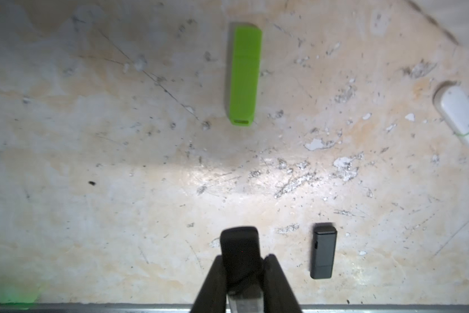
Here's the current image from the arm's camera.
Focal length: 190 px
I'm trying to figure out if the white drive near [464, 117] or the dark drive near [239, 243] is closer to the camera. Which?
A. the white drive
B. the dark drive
B.

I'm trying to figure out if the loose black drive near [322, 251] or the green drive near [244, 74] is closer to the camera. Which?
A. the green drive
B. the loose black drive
A.

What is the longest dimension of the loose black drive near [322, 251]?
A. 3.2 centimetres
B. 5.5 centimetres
B.

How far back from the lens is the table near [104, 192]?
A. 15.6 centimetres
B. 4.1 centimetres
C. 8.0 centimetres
A.

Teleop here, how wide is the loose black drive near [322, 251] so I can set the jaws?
2.1 centimetres

